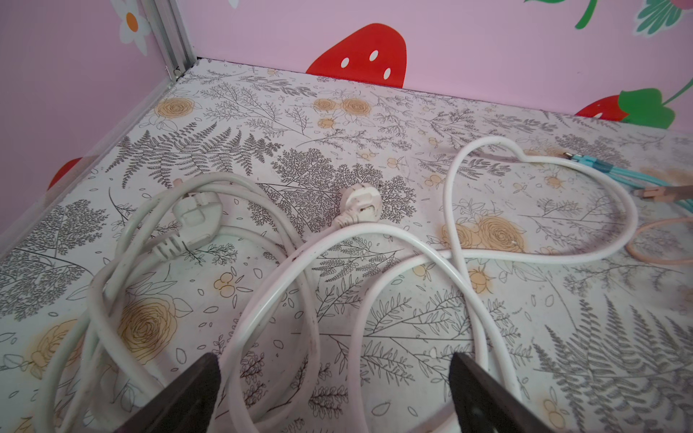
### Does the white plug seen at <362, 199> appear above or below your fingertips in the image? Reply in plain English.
In the image, the white plug seen at <362, 199> is above the fingertips.

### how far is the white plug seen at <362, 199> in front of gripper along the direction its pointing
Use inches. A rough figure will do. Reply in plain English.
In the gripper's forward direction, the gap from the tips to the white plug seen at <362, 199> measures 4 in.

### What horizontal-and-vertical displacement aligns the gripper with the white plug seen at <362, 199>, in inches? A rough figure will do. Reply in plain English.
Relative to where the gripper currently aims, the white plug seen at <362, 199> lies 1 in to the right and 1 in up.

